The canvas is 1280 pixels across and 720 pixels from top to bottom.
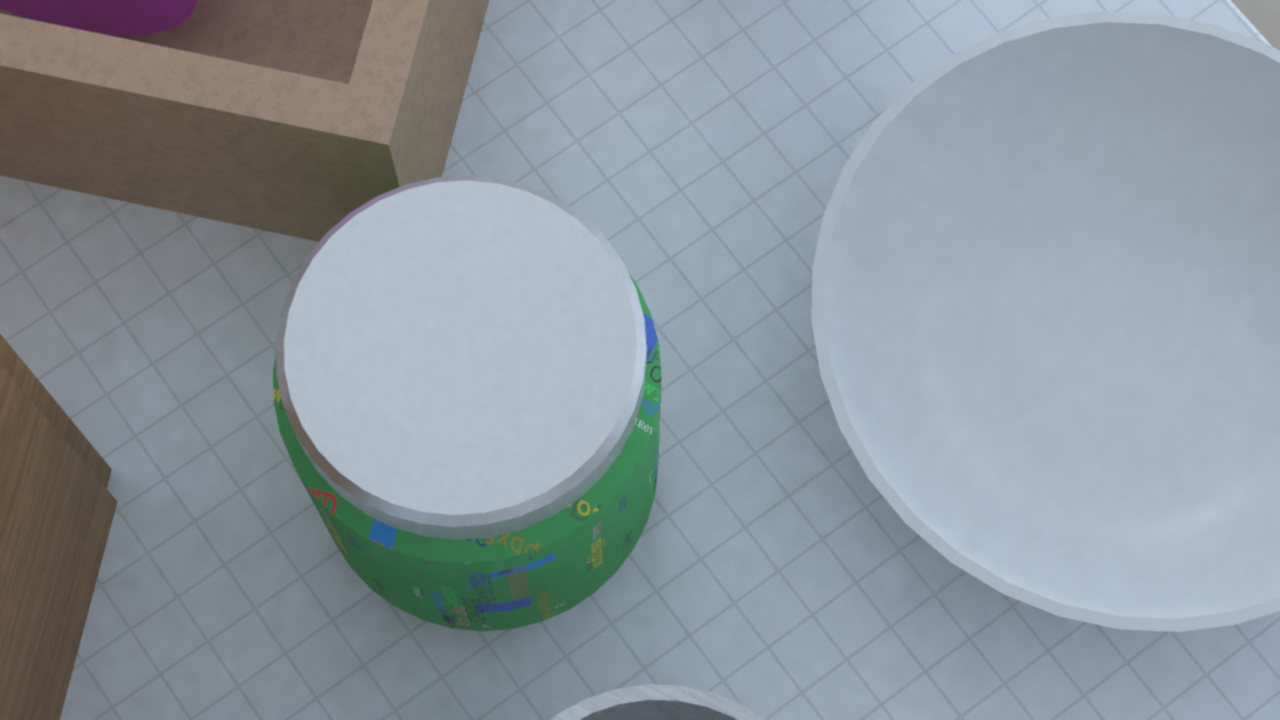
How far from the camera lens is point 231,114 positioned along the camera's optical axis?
1.680 ft

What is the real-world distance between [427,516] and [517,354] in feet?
0.128

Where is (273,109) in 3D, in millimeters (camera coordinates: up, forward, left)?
(57, 511, 83)

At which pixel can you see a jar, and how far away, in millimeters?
(472, 400), 465 millimeters

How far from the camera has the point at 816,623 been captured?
550mm

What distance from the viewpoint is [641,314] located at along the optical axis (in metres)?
0.473

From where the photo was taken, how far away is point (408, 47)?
1.693 feet

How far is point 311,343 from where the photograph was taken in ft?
1.540

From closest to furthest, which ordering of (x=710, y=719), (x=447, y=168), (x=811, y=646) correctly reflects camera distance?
(x=710, y=719)
(x=811, y=646)
(x=447, y=168)

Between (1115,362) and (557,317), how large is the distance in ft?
0.550

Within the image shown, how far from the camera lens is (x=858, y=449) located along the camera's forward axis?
522mm

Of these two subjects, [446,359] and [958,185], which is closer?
[446,359]

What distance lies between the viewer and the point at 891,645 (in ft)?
1.800

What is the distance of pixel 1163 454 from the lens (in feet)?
1.836

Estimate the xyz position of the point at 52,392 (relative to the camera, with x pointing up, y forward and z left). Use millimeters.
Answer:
(-8, 568, 148)

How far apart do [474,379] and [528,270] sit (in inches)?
1.04

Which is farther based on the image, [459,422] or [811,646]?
[811,646]

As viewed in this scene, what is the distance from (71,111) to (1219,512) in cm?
29.3
